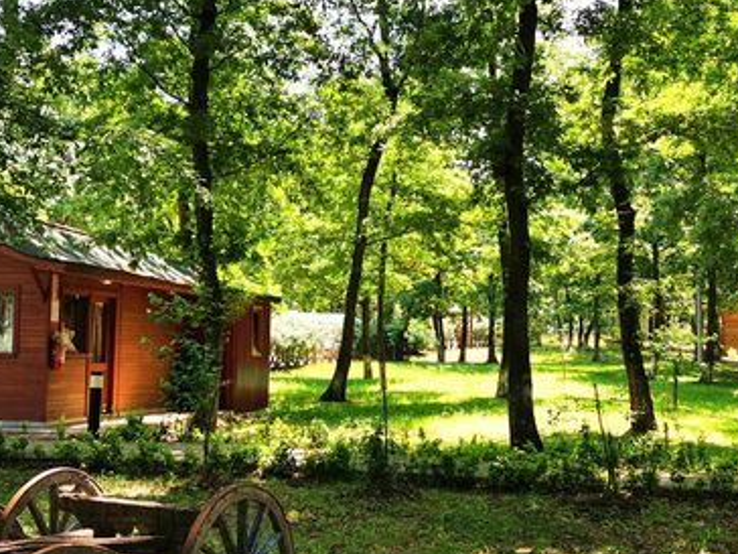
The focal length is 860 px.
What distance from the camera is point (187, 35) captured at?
1526 centimetres

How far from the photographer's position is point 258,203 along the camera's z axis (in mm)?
19494

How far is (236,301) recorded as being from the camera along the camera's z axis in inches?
496

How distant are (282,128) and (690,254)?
15700mm

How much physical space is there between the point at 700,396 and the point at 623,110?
12194mm

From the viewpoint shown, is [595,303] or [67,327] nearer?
[67,327]

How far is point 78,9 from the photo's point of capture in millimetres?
10203

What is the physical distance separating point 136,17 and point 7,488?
22.9ft

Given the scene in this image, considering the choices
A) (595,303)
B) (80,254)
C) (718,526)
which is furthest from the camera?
(595,303)

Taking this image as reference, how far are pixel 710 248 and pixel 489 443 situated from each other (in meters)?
12.7

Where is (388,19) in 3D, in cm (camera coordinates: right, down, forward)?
(41, -552, 1857)

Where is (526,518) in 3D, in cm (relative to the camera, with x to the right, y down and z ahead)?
(157, 241, 869)

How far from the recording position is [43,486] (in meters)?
5.04

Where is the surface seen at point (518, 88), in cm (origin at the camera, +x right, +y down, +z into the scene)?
(199, -253, 1166)

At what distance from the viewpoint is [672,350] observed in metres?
15.2

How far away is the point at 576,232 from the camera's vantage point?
27.6 m

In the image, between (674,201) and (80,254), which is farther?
(674,201)

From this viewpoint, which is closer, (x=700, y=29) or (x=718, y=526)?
(x=718, y=526)

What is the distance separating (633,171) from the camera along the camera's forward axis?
1323cm

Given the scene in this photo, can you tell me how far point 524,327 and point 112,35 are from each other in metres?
7.52

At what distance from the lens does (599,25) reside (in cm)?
1195

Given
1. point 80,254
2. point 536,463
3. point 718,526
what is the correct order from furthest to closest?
point 80,254 → point 536,463 → point 718,526

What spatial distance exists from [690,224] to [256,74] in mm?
12291
